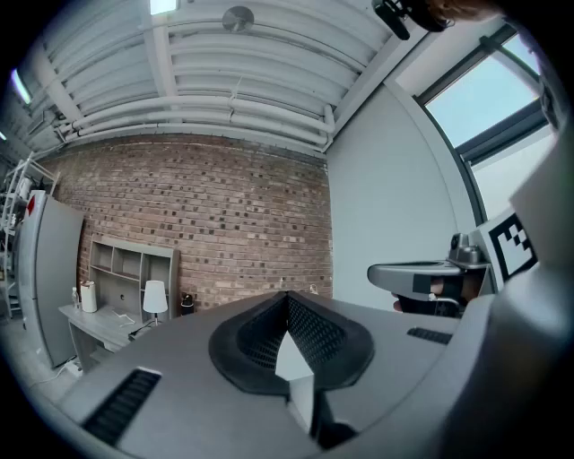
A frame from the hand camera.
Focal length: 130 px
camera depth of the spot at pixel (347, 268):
117.3 centimeters.
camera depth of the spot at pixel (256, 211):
119.8 centimeters.
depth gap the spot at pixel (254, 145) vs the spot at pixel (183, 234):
40.7 centimeters.
